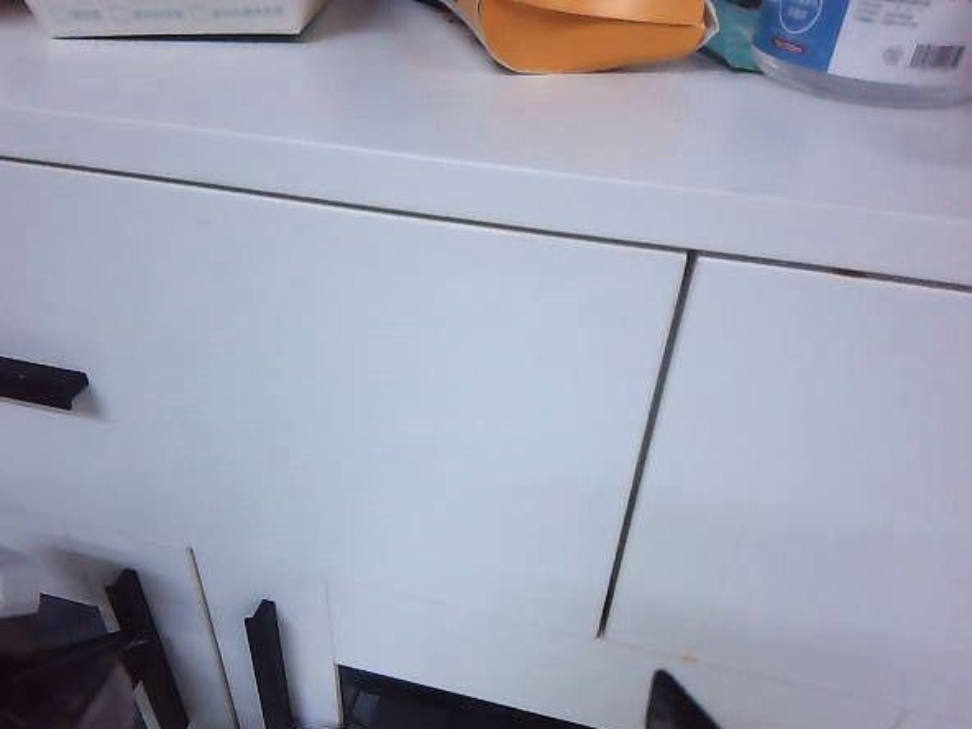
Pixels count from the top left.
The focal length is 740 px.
1. How far is the drawer handle at pixel [4, 375] from my fingertips?
27.2 centimetres
2. How far is the orange bag at pixel [595, 30] from my fingertips?
25.7 centimetres
